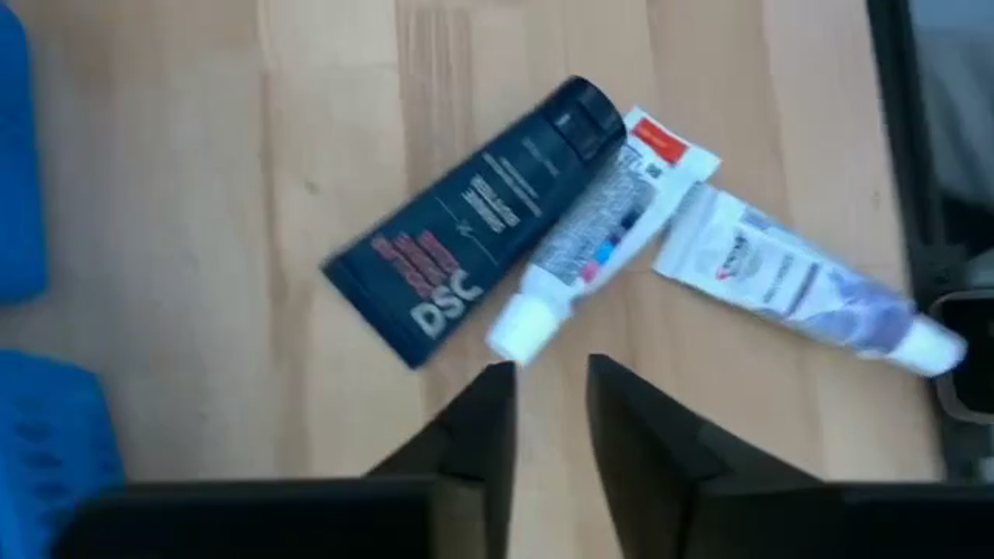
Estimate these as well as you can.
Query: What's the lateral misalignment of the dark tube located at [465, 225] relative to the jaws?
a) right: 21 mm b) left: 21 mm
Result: b
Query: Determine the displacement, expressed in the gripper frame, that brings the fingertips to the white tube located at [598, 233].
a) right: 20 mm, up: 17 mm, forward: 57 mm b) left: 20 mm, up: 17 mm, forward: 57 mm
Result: a
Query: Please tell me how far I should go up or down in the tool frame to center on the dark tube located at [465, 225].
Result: Up: 19 mm.
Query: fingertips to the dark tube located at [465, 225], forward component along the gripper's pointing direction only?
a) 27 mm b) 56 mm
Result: b
